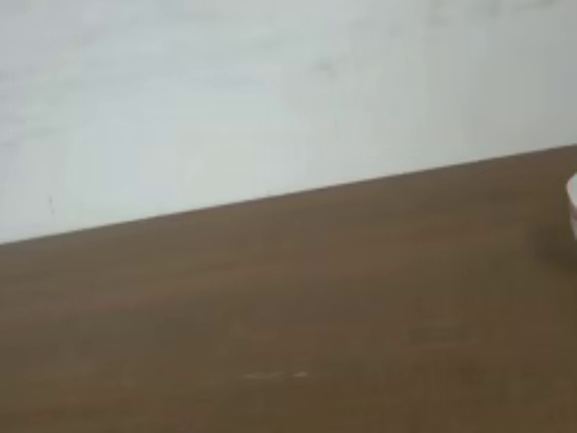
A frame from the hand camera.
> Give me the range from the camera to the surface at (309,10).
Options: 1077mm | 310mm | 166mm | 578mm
578mm
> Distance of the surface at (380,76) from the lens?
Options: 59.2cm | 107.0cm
59.2cm
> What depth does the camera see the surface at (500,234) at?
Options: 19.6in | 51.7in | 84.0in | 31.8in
19.6in
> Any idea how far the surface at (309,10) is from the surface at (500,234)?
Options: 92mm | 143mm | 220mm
220mm
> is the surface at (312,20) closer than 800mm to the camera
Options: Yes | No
Yes
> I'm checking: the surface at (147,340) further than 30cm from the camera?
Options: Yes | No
Yes
